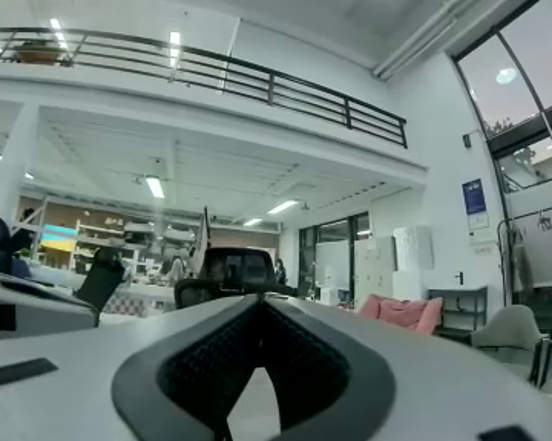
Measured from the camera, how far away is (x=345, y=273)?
5.195 metres

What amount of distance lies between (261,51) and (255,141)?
1840 mm

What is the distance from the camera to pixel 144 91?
1932 mm

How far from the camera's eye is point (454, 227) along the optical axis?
2884mm

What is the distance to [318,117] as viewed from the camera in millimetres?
2990

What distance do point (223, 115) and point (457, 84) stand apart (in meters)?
3.550

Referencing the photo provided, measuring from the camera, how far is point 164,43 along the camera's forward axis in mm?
2279

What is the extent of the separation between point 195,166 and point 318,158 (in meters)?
1.997

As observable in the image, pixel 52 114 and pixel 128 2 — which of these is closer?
pixel 52 114

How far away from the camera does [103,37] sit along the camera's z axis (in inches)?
77.57

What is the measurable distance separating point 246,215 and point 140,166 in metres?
2.956

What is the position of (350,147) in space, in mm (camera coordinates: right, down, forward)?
(993, -939, 2892)

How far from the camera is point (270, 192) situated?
448.4 cm

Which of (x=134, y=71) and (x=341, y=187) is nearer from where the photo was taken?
(x=134, y=71)

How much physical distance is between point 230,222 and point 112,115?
15.356 ft

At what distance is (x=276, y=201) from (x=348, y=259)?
210.0 centimetres

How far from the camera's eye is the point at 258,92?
108.44 inches

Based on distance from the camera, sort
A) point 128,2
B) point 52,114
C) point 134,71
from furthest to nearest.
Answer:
point 128,2 → point 134,71 → point 52,114

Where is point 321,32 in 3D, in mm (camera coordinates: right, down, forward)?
(860, -3305, 3297)

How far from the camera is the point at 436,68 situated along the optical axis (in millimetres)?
2981

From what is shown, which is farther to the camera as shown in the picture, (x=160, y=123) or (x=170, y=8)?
(x=170, y=8)

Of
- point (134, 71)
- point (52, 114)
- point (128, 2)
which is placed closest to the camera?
point (52, 114)

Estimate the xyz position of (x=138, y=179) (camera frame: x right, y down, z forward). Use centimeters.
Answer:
(-260.0, -71.3, 393.2)
